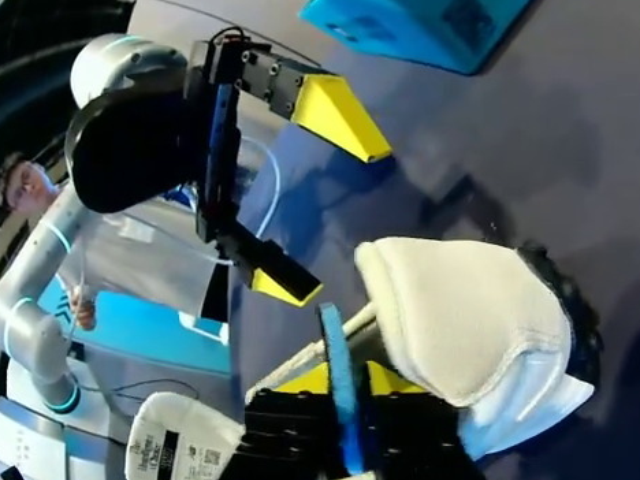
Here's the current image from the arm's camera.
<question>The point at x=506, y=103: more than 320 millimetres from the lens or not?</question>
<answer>No.</answer>
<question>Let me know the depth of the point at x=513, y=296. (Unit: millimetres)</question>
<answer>64 millimetres.</answer>
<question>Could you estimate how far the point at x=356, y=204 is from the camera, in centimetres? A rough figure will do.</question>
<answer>31 centimetres.</answer>
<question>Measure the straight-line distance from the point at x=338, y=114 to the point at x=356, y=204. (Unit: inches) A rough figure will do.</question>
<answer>9 inches.</answer>
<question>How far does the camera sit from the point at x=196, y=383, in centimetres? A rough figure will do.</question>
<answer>209 centimetres.</answer>
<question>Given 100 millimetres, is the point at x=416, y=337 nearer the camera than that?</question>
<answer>Yes.</answer>
